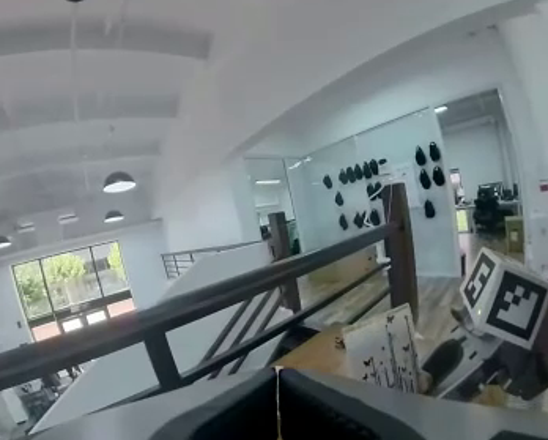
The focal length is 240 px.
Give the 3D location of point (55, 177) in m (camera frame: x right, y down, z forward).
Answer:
(-4.645, -1.067, 4.091)

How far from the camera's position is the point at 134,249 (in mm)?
5373

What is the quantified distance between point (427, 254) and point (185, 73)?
4.52 meters

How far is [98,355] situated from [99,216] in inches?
225.02

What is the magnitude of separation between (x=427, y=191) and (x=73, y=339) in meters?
3.73

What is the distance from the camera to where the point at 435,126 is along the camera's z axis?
280.2cm

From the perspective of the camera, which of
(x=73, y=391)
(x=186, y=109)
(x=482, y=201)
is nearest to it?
(x=73, y=391)

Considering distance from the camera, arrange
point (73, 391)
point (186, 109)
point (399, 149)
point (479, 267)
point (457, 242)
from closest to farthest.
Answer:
point (479, 267), point (73, 391), point (457, 242), point (399, 149), point (186, 109)

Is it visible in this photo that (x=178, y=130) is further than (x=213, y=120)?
Yes

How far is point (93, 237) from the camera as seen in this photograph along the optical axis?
469.7cm

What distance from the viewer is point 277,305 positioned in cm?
253.8

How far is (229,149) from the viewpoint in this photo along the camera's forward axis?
3028 mm

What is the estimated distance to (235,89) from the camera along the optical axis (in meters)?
2.72

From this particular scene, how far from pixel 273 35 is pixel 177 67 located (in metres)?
1.77

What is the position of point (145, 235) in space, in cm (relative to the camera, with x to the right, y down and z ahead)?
(-320.8, 33.3, 553.8)

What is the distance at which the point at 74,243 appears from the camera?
442.9 centimetres

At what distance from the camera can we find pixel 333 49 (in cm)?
171.0

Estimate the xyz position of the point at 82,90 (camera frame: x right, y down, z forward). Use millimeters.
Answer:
(-2732, -1967, 2764)

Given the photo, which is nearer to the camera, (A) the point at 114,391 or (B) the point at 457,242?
(A) the point at 114,391

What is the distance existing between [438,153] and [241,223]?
2943 millimetres

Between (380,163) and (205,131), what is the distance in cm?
264.6

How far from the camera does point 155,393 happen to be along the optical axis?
0.50 meters

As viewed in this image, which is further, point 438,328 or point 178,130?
point 178,130
